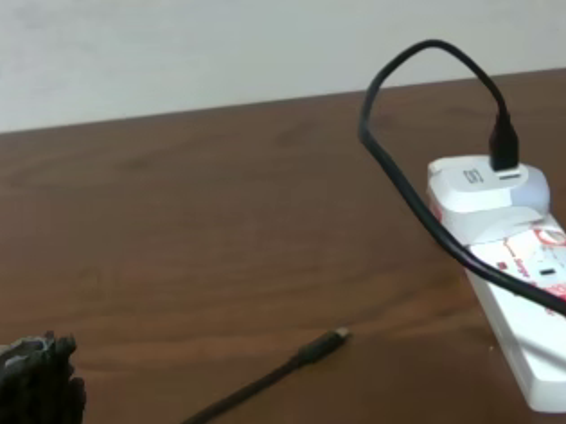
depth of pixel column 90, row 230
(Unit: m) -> The camera is 0.454 m from pixel column 90, row 230.
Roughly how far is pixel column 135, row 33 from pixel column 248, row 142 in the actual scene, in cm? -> That's roughly 15.5 cm.
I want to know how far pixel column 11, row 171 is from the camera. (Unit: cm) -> Roughly 55.4 cm.
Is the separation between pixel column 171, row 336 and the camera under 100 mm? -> No.
